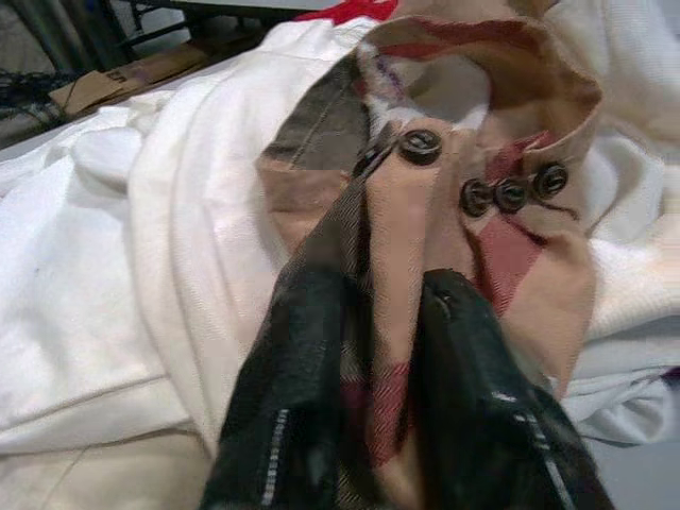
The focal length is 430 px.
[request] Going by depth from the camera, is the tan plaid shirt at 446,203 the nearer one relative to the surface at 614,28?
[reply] yes
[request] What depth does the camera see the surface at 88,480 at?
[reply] 14.1 cm
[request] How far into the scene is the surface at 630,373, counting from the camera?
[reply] 13.0 cm
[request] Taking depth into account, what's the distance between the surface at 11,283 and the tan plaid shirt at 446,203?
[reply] 18.1 cm
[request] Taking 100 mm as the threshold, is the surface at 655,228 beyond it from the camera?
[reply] yes
